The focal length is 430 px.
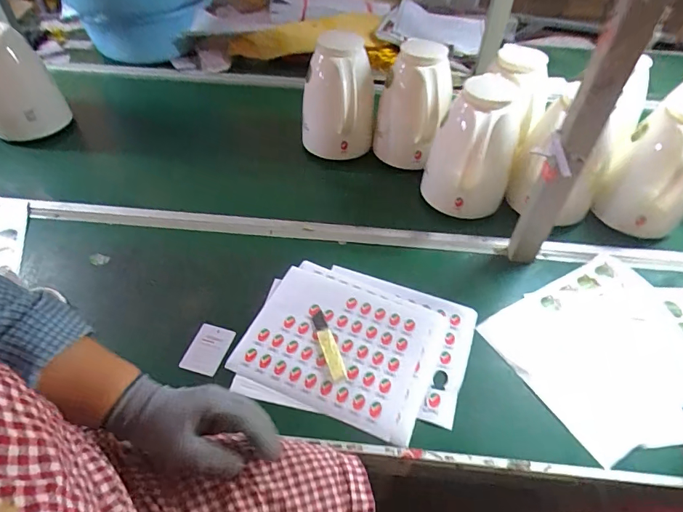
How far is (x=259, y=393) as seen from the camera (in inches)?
20.89

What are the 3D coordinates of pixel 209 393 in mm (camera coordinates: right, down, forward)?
(-126, 132, 413)

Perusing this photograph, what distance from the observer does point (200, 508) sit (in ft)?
1.274

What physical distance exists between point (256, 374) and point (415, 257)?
0.295 m

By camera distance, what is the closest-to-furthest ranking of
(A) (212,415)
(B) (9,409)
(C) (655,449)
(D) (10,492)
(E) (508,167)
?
(D) (10,492), (B) (9,409), (A) (212,415), (C) (655,449), (E) (508,167)

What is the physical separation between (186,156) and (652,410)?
3.396 feet

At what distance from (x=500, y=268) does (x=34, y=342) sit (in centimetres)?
59.3

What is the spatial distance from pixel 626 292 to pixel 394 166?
433 millimetres

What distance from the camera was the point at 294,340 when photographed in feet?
1.866

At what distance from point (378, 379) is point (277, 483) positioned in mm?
177

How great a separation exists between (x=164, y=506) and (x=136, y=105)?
3.386 feet

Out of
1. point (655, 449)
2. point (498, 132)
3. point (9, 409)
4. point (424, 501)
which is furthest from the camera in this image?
point (498, 132)

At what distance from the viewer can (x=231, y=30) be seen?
868 mm

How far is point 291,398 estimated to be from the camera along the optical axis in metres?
0.527

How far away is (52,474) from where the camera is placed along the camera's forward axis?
0.761 ft

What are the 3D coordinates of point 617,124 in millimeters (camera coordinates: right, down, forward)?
(499, -237, 777)

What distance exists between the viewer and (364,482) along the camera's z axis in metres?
0.460

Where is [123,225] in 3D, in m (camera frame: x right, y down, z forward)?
(-0.339, -0.048, 0.672)

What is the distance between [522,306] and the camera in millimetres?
623

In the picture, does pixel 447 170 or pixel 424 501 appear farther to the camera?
pixel 447 170

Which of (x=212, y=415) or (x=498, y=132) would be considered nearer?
(x=212, y=415)

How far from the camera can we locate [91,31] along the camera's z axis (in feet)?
3.304

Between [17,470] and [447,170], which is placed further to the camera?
[447,170]
